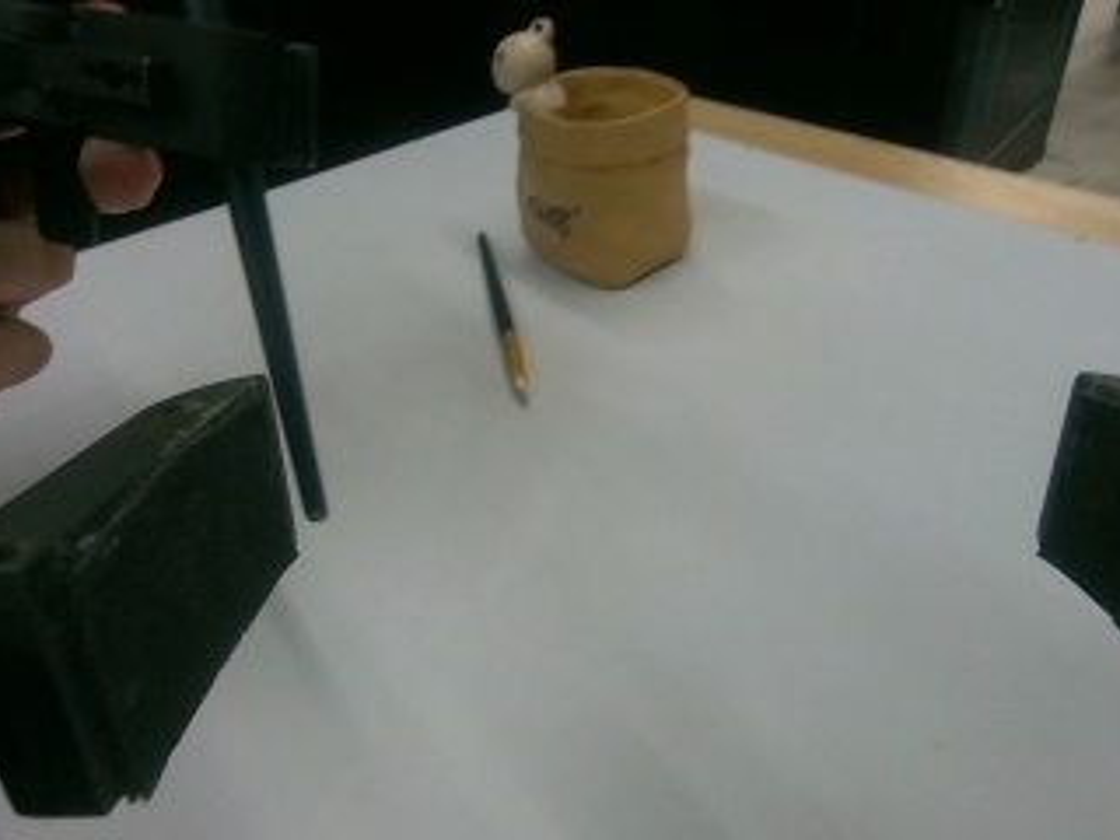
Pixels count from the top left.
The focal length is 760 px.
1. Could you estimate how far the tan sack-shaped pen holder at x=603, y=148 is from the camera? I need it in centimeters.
30.9 cm.
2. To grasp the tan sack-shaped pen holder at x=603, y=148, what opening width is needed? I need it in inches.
2.9 in.
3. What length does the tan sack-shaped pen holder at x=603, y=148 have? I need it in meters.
0.104 m.
